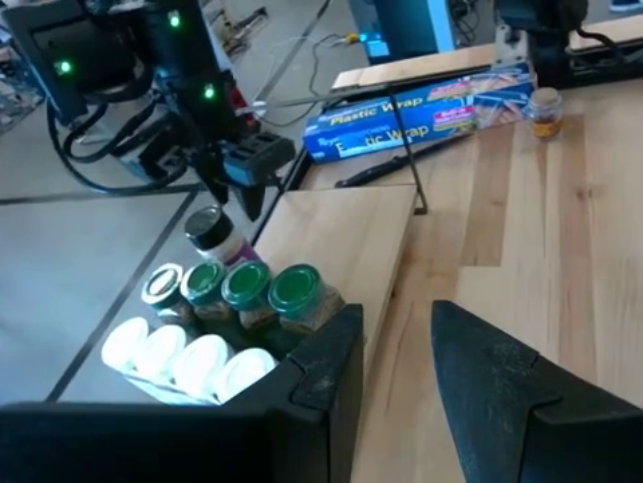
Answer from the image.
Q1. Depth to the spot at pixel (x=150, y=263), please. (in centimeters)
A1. 218.6

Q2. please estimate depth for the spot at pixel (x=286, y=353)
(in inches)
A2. 15.4

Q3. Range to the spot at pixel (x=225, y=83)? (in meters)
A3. 0.373

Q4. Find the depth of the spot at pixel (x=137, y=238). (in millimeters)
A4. 2406

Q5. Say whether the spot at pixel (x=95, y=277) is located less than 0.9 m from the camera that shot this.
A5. No.

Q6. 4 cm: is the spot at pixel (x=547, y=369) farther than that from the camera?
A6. Yes.

